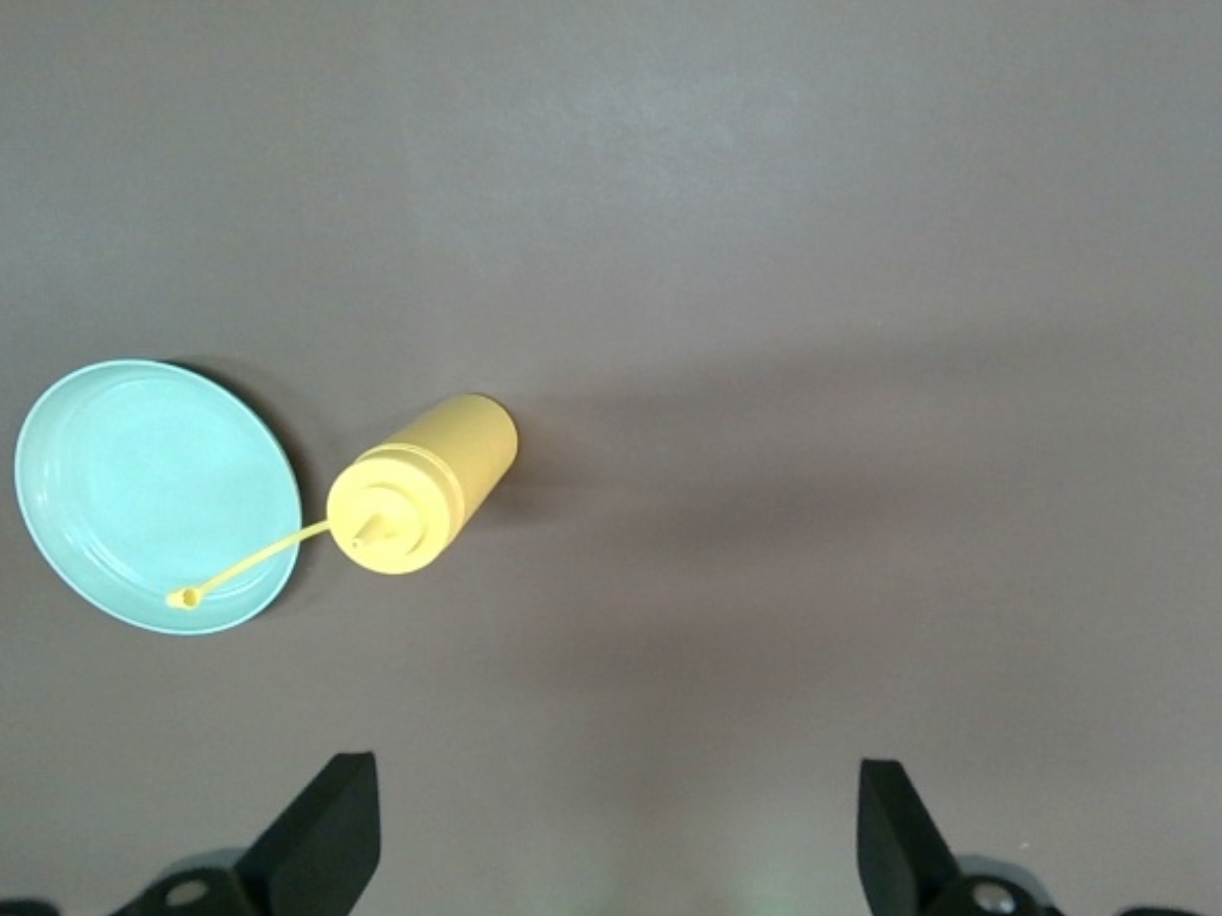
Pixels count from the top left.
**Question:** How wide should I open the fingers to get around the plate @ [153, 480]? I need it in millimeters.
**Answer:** 199 millimeters

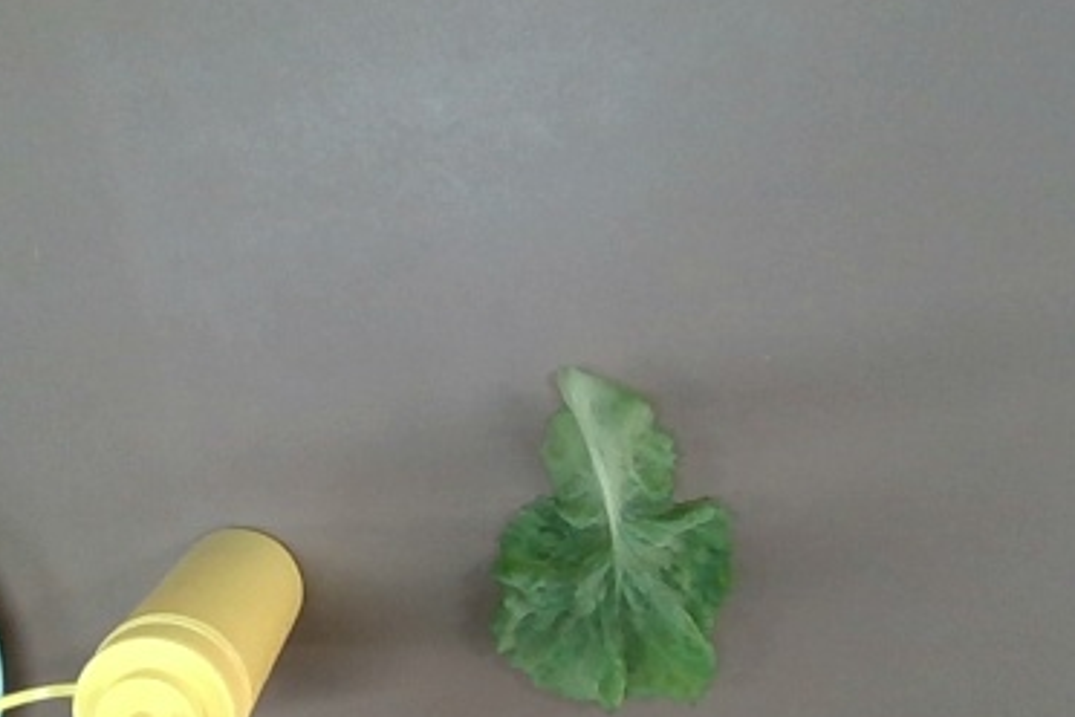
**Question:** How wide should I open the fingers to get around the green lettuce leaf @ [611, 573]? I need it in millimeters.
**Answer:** 108 millimeters

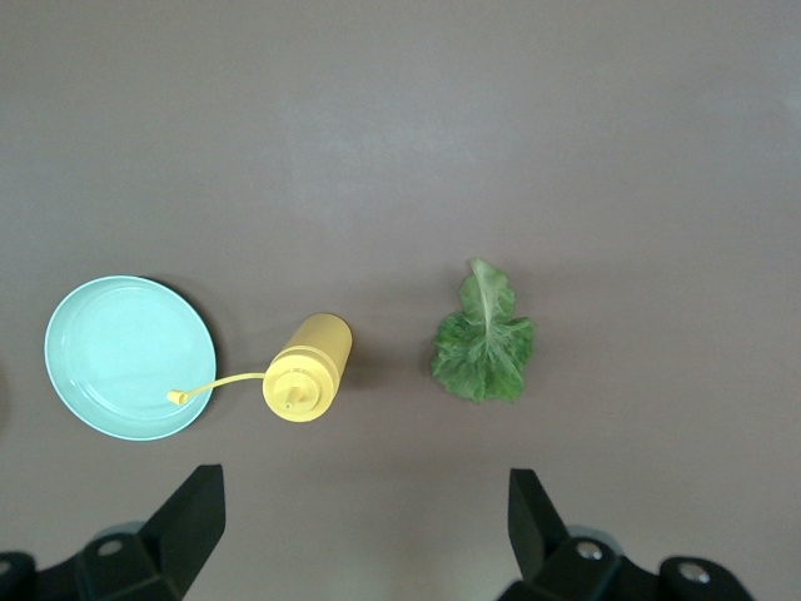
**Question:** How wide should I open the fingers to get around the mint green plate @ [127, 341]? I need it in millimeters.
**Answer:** 196 millimeters

